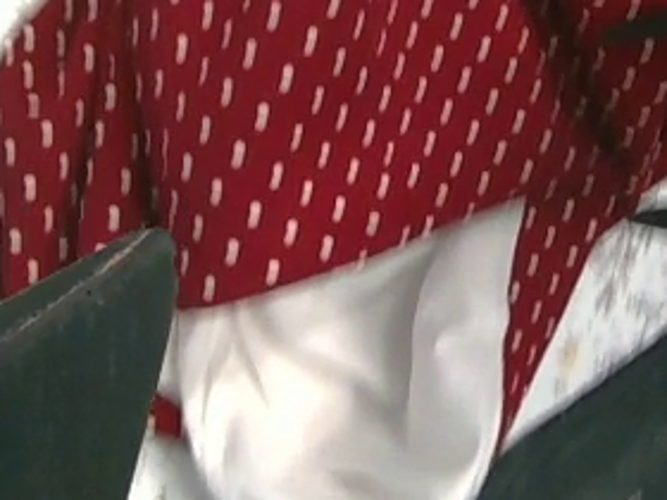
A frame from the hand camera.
What's the distance to the surface at [587, 136] from the camera position?
A) 32.4 centimetres
B) 14.9 centimetres
-> A
What's the distance to the surface at [15, 346] from the camera position?
A) 10.2 centimetres
B) 6.4 centimetres
-> A
What's the distance to the surface at [599, 217] from the camera position?
A) 15.8 centimetres
B) 7.3 centimetres
C) 34.0 centimetres
-> C
What's the distance to the surface at [460, 491] from the camera position?
A) 30.4 centimetres
B) 50.5 centimetres
C) 83.8 centimetres
-> A
What's the distance to the surface at [27, 317] from the camera position?
A) 11.0 centimetres
B) 7.6 centimetres
C) 5.3 centimetres
D) 3.7 centimetres
-> A
What's the distance to the surface at [125, 89] from the camera position?
A) 17.9 centimetres
B) 30.2 centimetres
-> B
Distance, the surface at [27, 317] to the surface at [587, 136]?
A) 25.3 centimetres
B) 51.3 centimetres
-> A
Between the surface at [599, 217] and the surface at [460, 491], what's the distance?
A) 4.1 centimetres
B) 11.1 centimetres
C) 6.8 centimetres
D) 2.5 centimetres
-> B
